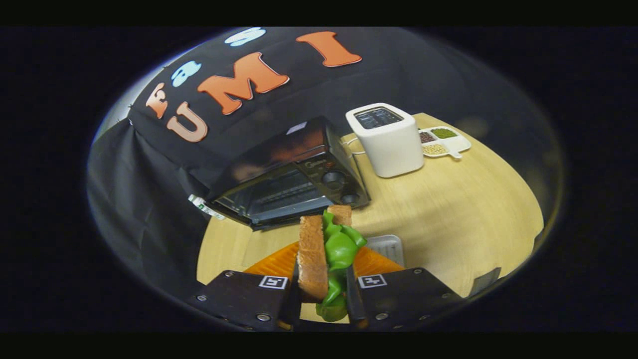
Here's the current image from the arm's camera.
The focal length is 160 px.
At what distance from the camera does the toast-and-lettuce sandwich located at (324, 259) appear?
Maybe 9.1cm.
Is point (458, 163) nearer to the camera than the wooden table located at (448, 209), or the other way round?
Should be the wooden table located at (448, 209).
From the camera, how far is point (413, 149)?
Maybe 28.4cm.
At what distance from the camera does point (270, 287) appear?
About 6.0cm.
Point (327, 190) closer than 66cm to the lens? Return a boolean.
true
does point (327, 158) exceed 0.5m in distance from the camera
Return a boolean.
false
